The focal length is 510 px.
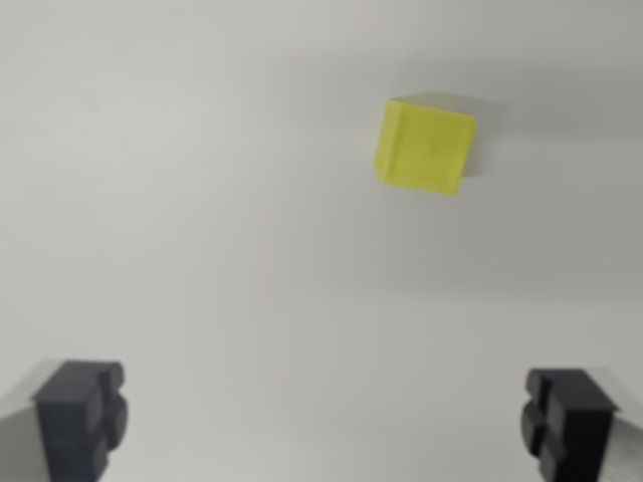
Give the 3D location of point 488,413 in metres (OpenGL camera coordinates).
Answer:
(0.149, -0.160, -0.478)

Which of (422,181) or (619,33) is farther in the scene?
(619,33)

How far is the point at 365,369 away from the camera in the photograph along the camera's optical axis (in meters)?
0.459

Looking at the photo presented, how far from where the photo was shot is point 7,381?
1.470ft

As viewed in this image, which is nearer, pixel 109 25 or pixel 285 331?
pixel 109 25

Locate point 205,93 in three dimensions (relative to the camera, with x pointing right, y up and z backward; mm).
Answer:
(-93, 112, -383)

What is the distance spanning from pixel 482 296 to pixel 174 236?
0.265m

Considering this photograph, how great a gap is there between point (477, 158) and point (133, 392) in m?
0.359

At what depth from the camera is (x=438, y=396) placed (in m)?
0.471

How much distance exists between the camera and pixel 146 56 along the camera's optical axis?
1.228ft

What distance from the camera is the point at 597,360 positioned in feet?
1.522

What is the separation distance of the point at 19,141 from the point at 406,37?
0.301 meters

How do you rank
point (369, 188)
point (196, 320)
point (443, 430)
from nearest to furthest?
point (369, 188)
point (196, 320)
point (443, 430)

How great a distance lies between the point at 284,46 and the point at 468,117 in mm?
143

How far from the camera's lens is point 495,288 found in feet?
1.440

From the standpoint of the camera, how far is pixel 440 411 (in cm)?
47.6

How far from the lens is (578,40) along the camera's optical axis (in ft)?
1.244

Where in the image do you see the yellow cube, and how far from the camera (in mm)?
[425,148], 348 mm
